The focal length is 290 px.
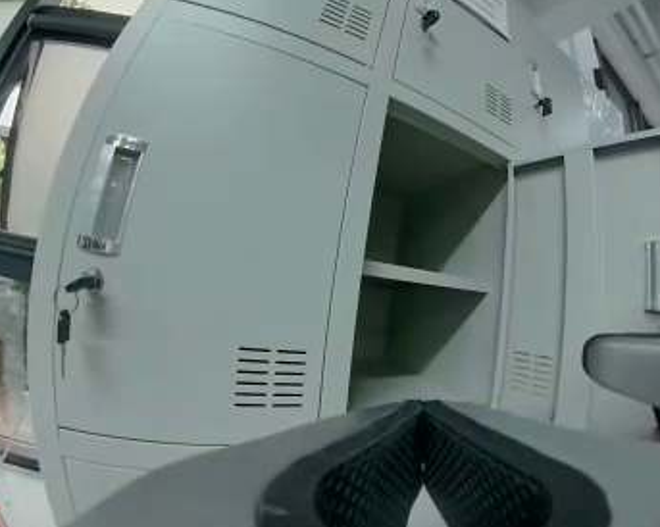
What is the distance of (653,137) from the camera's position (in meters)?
0.21

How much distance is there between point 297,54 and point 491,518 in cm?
41.0

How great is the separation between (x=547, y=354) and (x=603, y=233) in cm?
19.1

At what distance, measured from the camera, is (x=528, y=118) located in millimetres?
435

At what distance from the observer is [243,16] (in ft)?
0.94

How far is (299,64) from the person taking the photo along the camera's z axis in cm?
30.6

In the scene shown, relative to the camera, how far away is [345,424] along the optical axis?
0.09 m

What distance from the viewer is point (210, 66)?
27.7 centimetres

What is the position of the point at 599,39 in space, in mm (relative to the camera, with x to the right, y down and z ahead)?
(3406, -3202, 2231)

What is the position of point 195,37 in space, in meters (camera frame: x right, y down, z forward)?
(-0.159, -0.237, 0.271)

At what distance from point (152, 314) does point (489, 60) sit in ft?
2.04

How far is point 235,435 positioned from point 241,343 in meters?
0.09

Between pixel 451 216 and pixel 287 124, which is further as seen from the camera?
pixel 451 216

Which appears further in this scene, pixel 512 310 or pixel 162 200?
pixel 512 310

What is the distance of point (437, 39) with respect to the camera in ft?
1.23

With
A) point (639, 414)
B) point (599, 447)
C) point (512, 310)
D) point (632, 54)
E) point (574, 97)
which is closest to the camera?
point (599, 447)

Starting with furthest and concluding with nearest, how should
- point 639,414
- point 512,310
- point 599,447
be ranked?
point 512,310 → point 639,414 → point 599,447

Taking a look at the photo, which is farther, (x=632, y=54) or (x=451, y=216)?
(x=632, y=54)

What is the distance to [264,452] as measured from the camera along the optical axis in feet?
0.25

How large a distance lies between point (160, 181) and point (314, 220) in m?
0.15

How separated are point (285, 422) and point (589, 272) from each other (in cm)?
41.0

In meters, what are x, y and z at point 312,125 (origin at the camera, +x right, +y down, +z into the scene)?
(-0.024, -0.150, 0.309)

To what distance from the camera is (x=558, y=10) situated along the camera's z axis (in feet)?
2.89
